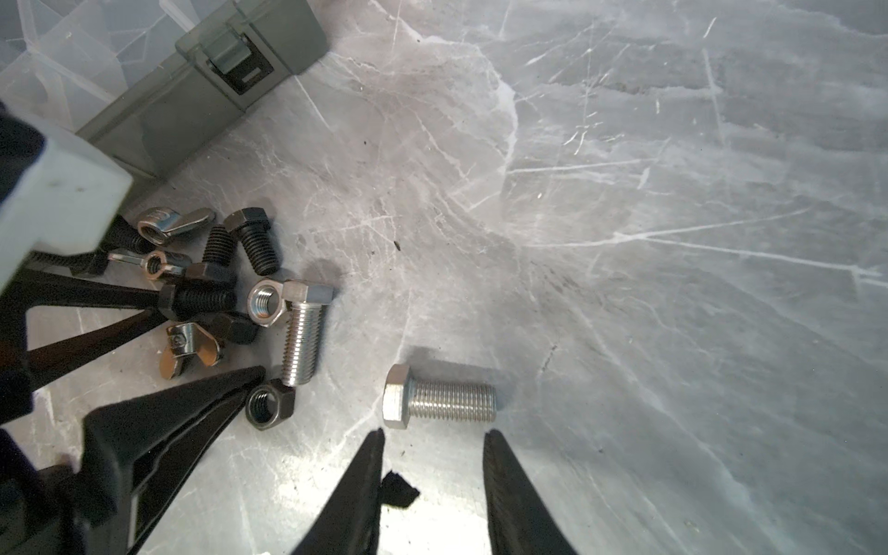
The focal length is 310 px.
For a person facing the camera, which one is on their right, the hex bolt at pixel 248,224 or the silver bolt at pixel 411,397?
The hex bolt
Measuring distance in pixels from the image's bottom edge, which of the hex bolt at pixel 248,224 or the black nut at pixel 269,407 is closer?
The black nut
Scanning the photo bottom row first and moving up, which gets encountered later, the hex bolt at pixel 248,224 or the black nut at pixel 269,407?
The hex bolt
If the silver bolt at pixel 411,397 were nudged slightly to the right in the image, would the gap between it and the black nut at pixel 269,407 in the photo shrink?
No
